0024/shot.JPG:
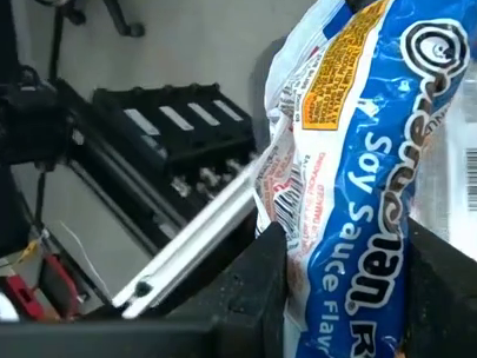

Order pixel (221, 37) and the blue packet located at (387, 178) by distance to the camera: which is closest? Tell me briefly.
Going with the blue packet located at (387, 178).
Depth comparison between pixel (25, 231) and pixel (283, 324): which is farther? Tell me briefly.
Farther: pixel (25, 231)
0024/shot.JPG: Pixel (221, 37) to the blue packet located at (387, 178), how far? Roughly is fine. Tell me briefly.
~1279 millimetres
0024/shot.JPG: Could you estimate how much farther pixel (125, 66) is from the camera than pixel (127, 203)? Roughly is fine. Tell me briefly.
1248 millimetres behind.
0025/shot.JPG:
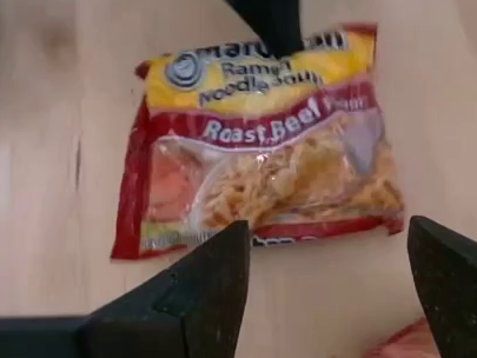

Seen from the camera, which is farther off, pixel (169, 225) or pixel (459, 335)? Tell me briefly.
Farther: pixel (169, 225)
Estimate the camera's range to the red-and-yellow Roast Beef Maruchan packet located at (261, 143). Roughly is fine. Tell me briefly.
Roughly 202 millimetres.
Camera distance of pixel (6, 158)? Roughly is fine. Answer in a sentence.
It's roughly 257 millimetres from the lens.
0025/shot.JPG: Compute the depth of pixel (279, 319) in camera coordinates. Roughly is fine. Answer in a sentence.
Its depth is about 191 millimetres.
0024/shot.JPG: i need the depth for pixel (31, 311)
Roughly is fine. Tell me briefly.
Approximately 2165 millimetres.
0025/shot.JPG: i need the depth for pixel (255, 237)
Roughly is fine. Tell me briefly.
Roughly 197 millimetres.
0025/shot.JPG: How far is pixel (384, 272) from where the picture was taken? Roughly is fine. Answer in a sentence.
I'd estimate 184 millimetres.
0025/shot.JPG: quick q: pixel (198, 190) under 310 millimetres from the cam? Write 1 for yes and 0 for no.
1
